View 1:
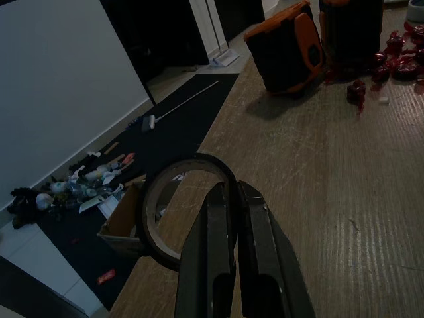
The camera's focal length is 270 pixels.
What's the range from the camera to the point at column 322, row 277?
Approximately 6.4 inches.
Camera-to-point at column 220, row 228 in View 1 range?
3.0 inches from the camera.
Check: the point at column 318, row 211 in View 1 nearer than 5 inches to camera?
no
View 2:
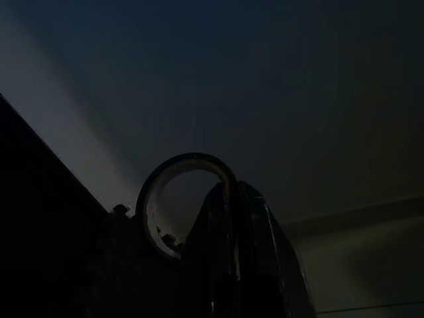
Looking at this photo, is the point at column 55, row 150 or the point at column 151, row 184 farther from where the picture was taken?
the point at column 55, row 150
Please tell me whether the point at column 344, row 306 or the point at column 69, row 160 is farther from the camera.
The point at column 344, row 306 is further away.
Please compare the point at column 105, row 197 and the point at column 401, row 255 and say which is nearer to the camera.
The point at column 105, row 197 is closer to the camera.
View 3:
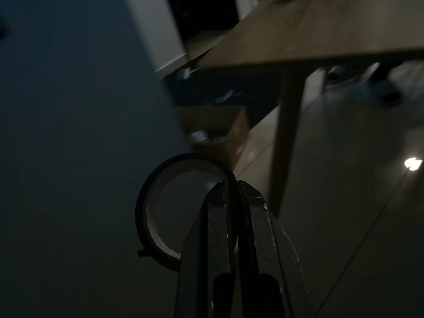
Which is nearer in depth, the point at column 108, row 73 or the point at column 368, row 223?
The point at column 108, row 73.
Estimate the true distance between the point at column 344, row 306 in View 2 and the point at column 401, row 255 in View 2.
It's about 9.1 inches.
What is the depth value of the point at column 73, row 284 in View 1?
42.6 inches, roughly.
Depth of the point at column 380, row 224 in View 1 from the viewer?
It's 6.9 inches away.
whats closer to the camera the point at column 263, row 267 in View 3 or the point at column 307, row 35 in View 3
The closer one is the point at column 263, row 267 in View 3.
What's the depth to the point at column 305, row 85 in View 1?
The point at column 305, row 85 in View 1 sits about 12.7 inches away.
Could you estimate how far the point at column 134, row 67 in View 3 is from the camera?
Somewhere near 16.8 inches.
